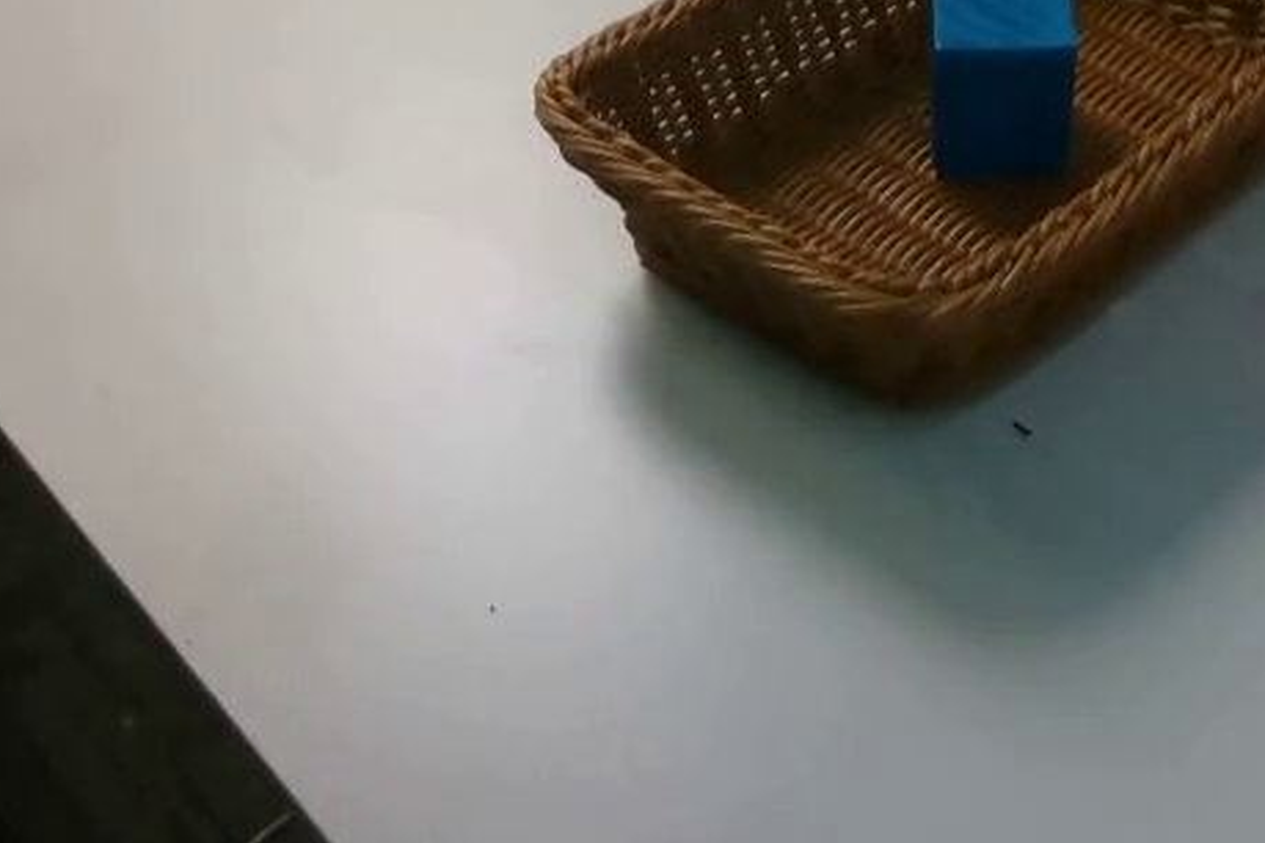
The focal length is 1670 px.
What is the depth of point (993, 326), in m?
0.537
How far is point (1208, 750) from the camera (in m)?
0.467
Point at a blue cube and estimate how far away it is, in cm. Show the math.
Location: (999, 26)
Edge pixels: (932, 73), (1076, 73)
Span in the image = 1076 - 932 = 144 px
Real span ~ 5.0 cm
Distance = focal length * real span / span in the image = 1670 * 5.0 / 144 = 58.0 cm
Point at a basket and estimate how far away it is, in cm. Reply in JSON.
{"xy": [748, 114], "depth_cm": 63.5}
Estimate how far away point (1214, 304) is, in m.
0.593
